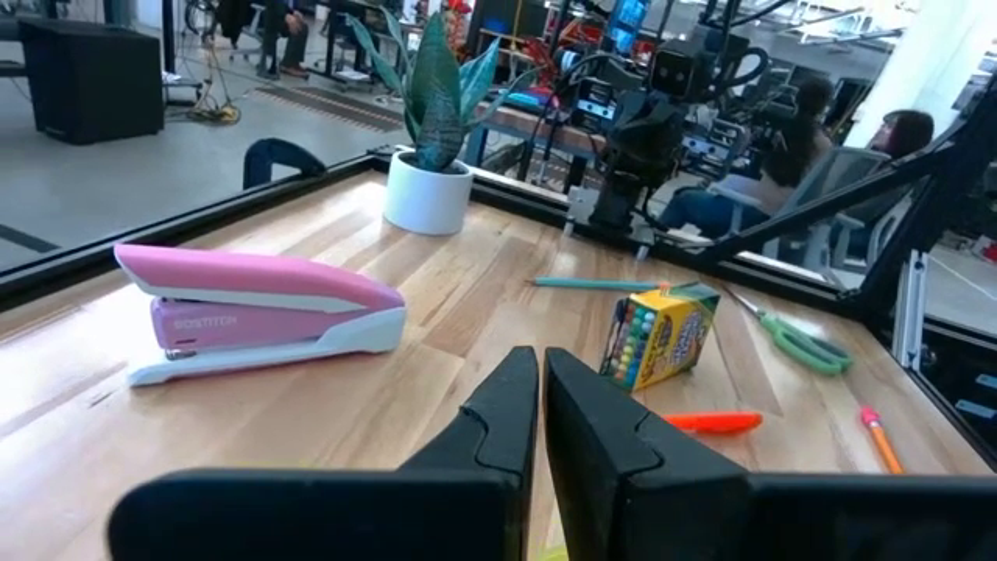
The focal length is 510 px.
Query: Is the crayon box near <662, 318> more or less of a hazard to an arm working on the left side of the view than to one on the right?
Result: Less
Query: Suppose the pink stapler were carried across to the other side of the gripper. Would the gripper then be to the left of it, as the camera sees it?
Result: Yes
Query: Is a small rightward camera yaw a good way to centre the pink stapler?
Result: No
